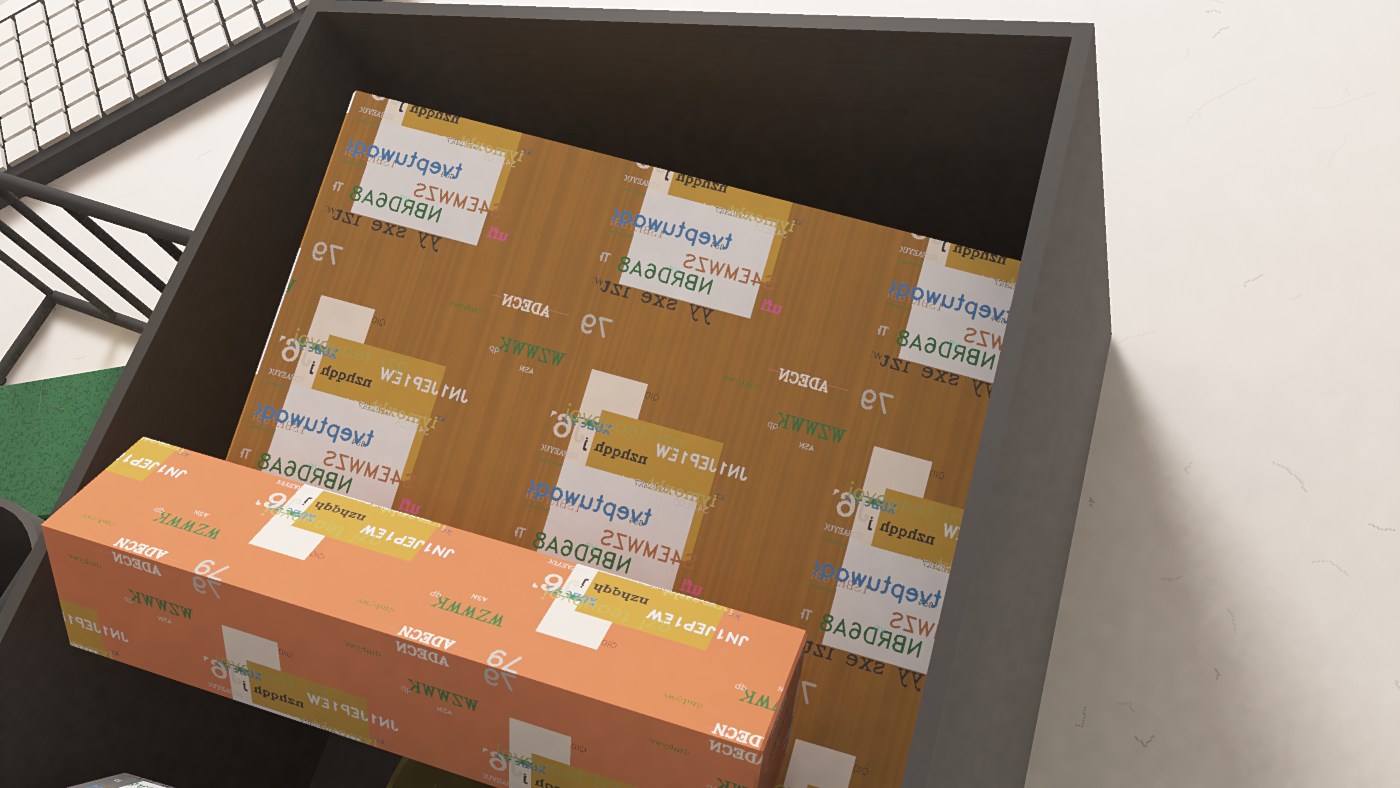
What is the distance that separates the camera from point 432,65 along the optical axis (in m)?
0.478

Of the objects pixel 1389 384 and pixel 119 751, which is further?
pixel 1389 384

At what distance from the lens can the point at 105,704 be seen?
421 mm

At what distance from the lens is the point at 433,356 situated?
0.385 m

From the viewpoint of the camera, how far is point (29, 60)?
756 millimetres

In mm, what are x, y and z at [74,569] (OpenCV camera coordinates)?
(-157, 44, 349)

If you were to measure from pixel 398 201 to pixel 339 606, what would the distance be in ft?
0.405

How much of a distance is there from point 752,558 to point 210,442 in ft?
0.625

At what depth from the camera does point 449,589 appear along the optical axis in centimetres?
33.7

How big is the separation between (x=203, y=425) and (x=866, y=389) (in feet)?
0.705

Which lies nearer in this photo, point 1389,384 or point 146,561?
point 146,561

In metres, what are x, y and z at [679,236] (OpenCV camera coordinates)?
(-0.006, -0.044, 0.388)

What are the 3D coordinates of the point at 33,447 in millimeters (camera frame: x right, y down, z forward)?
(-285, 23, 594)

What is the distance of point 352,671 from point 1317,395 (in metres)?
0.342

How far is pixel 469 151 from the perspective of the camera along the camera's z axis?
39.6 cm

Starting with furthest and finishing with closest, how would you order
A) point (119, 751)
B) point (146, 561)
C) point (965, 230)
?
1. point (965, 230)
2. point (119, 751)
3. point (146, 561)

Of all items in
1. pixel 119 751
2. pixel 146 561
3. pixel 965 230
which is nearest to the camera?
pixel 146 561

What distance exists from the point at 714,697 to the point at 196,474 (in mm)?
152

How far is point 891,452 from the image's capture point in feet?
1.226

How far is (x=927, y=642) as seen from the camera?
1.194ft

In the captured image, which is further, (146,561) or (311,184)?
(311,184)

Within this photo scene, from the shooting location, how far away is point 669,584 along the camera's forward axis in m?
0.370

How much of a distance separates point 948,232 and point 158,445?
26.3 centimetres
